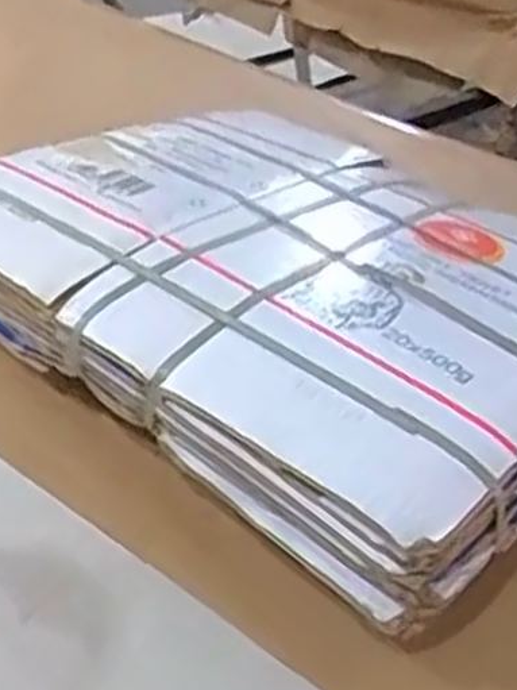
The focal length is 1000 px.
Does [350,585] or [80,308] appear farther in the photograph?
[80,308]

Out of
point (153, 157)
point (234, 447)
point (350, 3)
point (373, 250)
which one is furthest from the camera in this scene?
point (350, 3)

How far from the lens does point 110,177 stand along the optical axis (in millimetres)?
839

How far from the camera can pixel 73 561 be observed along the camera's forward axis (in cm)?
62.1

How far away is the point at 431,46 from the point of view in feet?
6.024

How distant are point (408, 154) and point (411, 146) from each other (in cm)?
1.4

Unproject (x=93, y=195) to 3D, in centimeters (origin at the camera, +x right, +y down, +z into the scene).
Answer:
(-13.4, -12.2, 80.4)

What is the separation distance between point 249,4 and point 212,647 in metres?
1.707

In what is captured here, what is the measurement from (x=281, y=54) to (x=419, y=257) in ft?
4.569

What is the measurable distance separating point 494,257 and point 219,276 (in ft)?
0.762

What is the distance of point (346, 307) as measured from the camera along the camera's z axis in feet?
2.356

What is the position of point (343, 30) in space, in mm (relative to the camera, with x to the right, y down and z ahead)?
(170, -624, 1938)

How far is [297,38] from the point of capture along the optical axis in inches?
79.28

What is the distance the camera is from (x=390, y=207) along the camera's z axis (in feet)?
2.817

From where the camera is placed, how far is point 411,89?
1.975 meters

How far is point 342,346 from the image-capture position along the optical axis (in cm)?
67.8

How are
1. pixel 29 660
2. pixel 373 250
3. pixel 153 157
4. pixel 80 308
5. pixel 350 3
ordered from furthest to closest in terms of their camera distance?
pixel 350 3, pixel 153 157, pixel 373 250, pixel 80 308, pixel 29 660

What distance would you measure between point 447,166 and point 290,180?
51.5 cm

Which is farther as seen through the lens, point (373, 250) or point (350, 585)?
point (373, 250)

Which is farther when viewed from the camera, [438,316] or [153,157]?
[153,157]

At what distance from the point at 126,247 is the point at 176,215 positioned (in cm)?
5.7

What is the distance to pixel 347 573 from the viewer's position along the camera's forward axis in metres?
0.601

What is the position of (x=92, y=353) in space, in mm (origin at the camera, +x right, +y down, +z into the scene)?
(-114, 5, 693)
